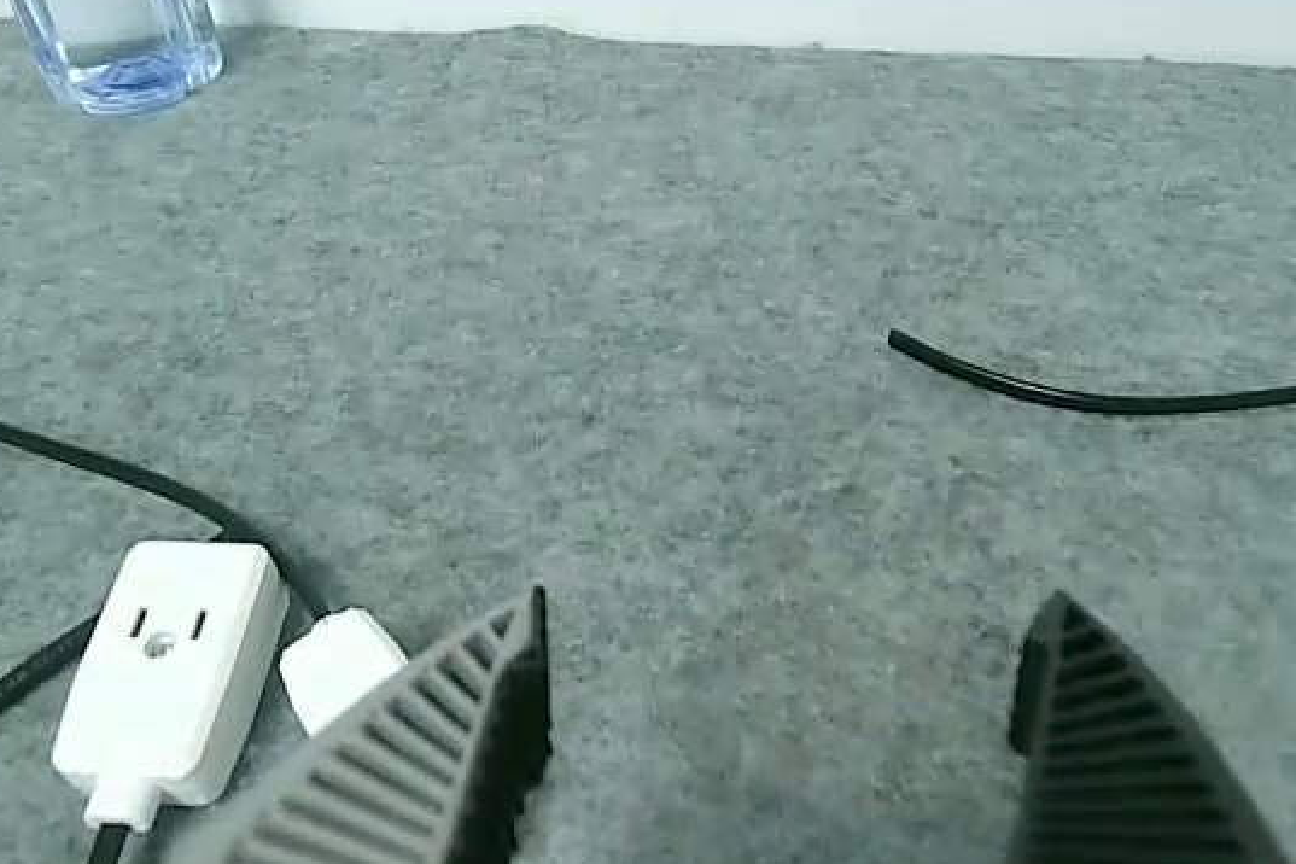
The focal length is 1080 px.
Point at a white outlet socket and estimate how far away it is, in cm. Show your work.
Pixel: (172, 662)
Endpoints: (118, 826), (217, 541)
Size in the image = √((217 − 118)² + (826 − 541)²) = 302 px
Physical size ≈ 5.7 cm
Depth = focal length × physical size ÷ size in the image = 1080 × 5.7 ÷ 302 = 20.4 cm
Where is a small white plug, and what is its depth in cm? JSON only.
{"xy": [339, 662], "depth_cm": 19.9}
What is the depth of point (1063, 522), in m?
0.258
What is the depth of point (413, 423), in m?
0.279
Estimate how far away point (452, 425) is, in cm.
27.9
